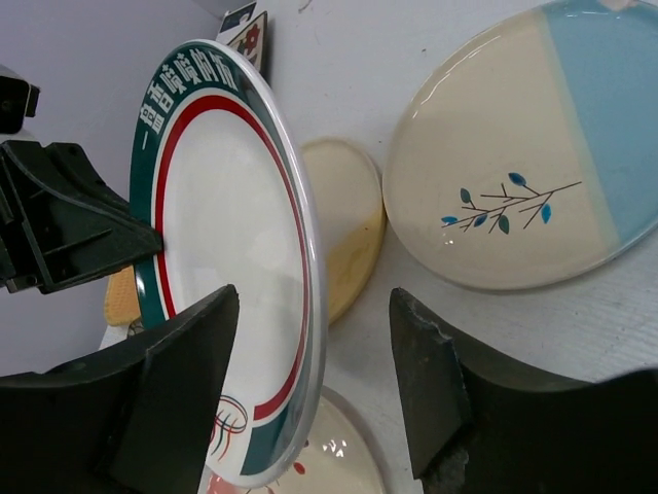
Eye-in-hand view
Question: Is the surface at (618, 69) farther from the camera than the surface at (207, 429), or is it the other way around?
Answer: surface at (618, 69)

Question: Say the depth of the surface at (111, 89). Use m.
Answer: 0.693

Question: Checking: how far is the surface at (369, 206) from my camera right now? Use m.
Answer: 0.353

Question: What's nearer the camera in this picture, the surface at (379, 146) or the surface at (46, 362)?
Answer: surface at (379, 146)

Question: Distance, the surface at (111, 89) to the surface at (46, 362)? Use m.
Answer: 0.493

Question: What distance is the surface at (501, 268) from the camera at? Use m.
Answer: 0.259

